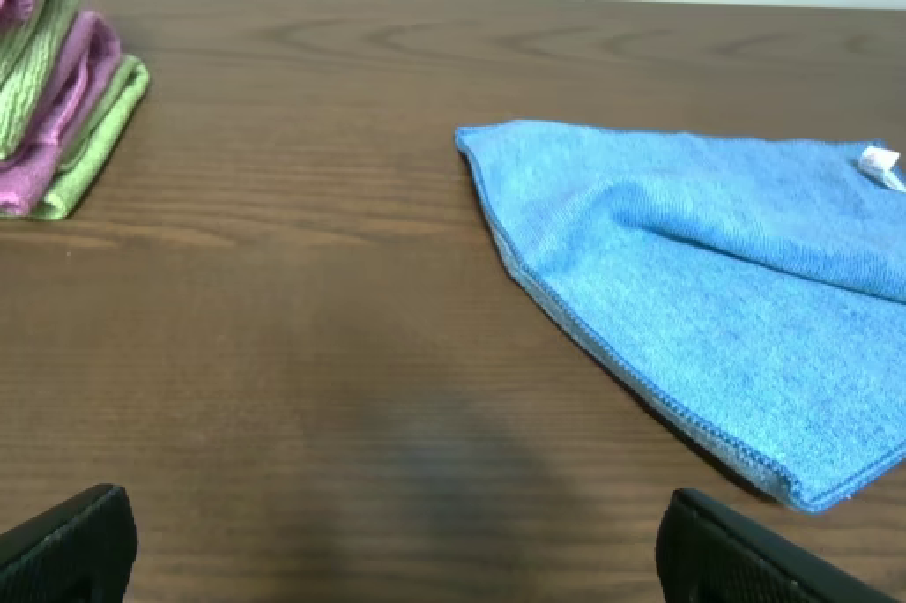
Input: Before grasping the blue cloth seen at (737, 270), does the gripper need to go left? Answer yes or no.
Output: no
Input: In the approach direction, what's the distance between the fingertips and the blue cloth seen at (737, 270)?
Output: 21.4 cm
